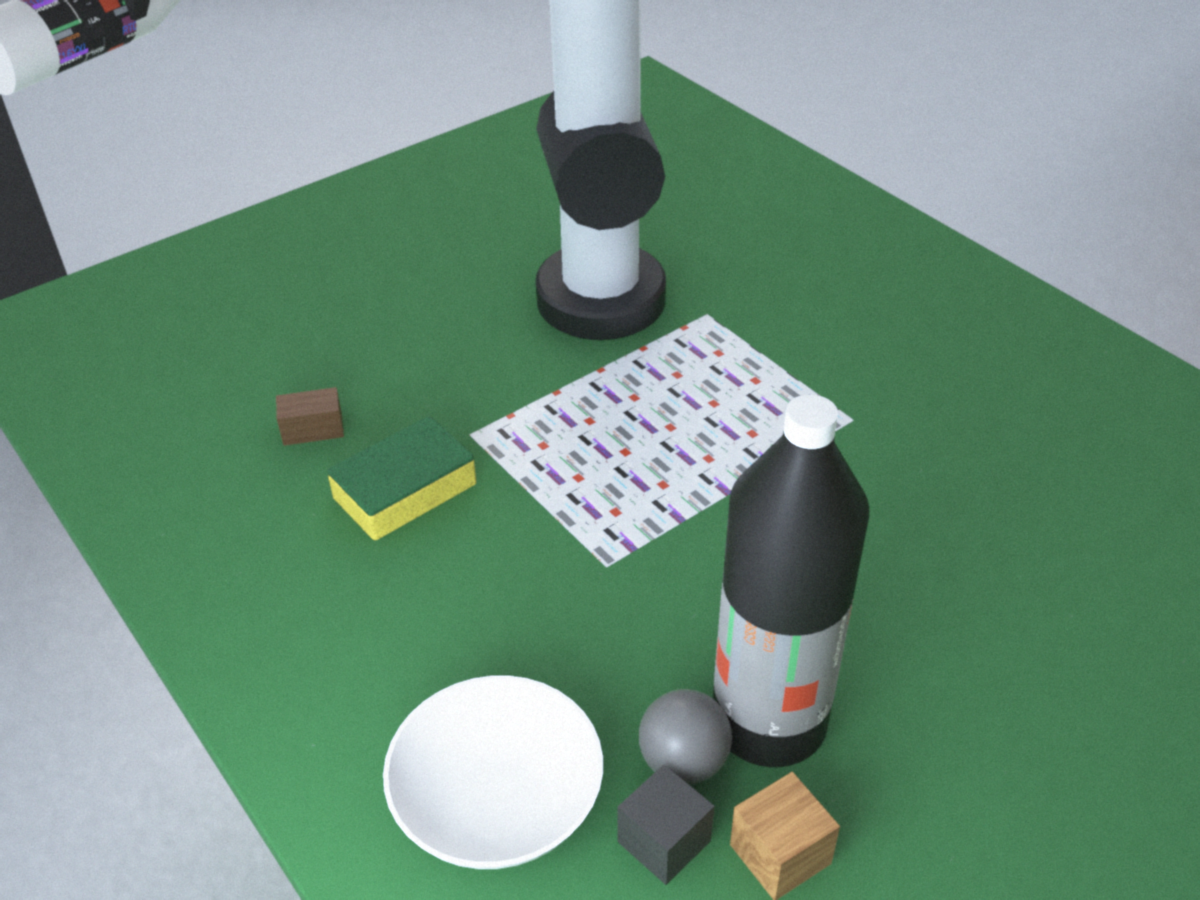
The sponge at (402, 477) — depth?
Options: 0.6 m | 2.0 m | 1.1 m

1.1 m

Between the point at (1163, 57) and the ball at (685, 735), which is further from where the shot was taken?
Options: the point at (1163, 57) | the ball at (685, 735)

the point at (1163, 57)

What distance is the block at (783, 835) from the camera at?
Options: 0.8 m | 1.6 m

0.8 m

